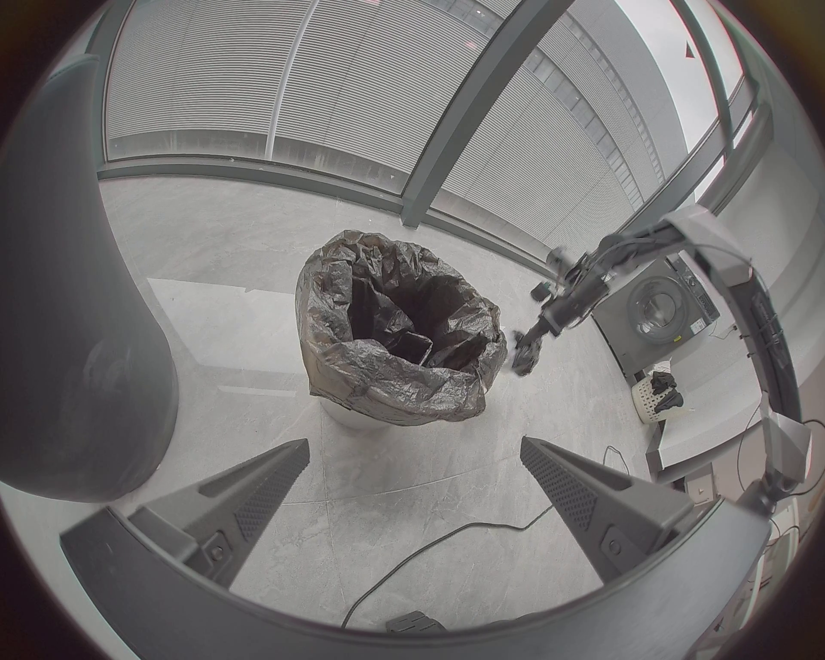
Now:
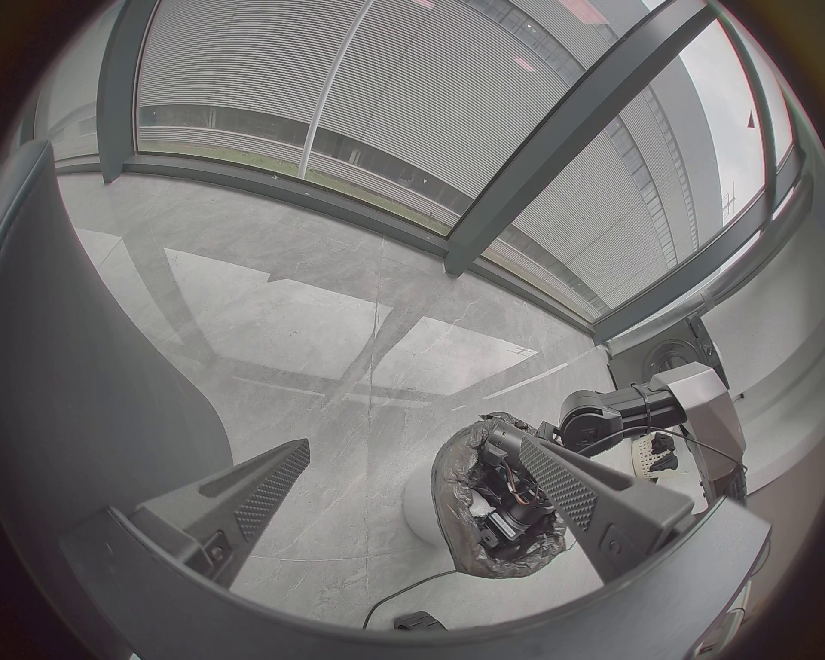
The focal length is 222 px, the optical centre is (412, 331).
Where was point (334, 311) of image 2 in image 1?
[287, 255]
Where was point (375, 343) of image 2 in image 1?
hidden
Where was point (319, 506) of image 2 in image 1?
[267, 436]
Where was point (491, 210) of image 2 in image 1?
[435, 156]
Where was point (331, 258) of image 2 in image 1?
[285, 216]
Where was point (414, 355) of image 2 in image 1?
hidden
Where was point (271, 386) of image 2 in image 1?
[222, 317]
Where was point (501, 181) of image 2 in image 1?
[441, 130]
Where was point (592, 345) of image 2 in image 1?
hidden
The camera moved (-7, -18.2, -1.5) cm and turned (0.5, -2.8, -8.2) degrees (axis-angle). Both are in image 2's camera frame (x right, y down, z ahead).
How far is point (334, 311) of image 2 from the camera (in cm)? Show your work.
In image 1: (287, 255)
Lens distortion: too large to triangulate
Estimated depth ≈ 53.8 cm
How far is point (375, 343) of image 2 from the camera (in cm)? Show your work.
In image 1: hidden, so can't triangulate
Estimated depth ≈ 55.2 cm
